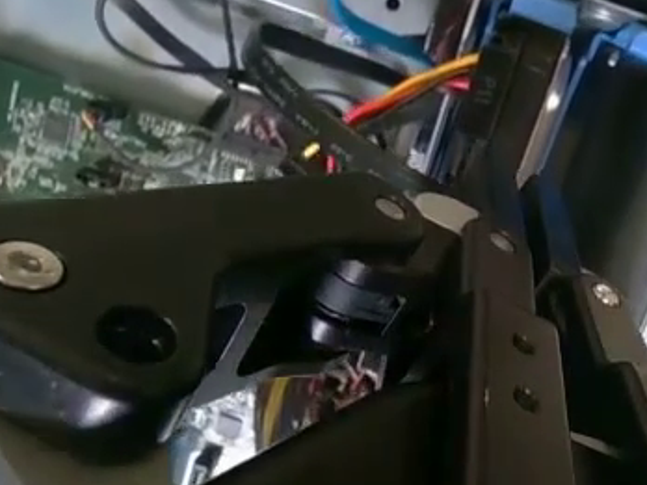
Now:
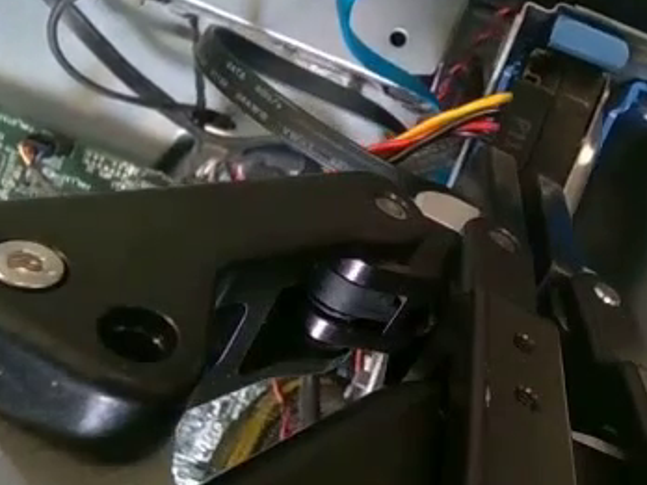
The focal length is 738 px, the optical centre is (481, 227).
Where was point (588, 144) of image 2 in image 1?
[554, 92]
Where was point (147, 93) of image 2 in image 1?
[188, 60]
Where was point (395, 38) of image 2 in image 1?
[390, 2]
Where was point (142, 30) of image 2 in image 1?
[179, 2]
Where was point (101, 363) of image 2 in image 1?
on the gripper
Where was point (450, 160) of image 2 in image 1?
[432, 114]
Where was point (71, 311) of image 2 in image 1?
on the gripper
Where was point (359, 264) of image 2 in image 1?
moved
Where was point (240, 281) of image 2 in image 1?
on the gripper
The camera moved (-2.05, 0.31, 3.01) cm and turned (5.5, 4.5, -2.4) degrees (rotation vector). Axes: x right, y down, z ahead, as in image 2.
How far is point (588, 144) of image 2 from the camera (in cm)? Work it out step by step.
Match in image 1: (554, 92)
Lens distortion: small
Without the rotation = (554, 92) rotated by (-5.5, -4.5, 2.4) degrees = (499, 167)
Disparity in x = 499 - 588 = -89 px
Pixels from centre = 499 - 481 = 18 px
Depth = (focal length * move right - pixels from centre * move ahead) / disparity = (738 * (-2.05) - 18 * 3.01) / (-89) = (-1512.9 - 54.18) / (-89) = -1567.08 / (-89) = 17.6 cm
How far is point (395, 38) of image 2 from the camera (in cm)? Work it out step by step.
Match in image 1: (390, 2)
Lens distortion: small
Without the rotation = (390, 2) rotated by (-5.5, -4.5, 2.4) degrees = (341, 70)
Disparity in x = 341 - 395 = -54 px
Pixels from centre = 341 - 481 = -140 px
Depth = (focal length * move right - pixels from centre * move ahead) / disparity = (738 * (-2.05) - (-140) * 3.01) / (-54) = (-1512.9 - (-421.4)) / (-54) = -1091.5 / (-54) = 20.2 cm
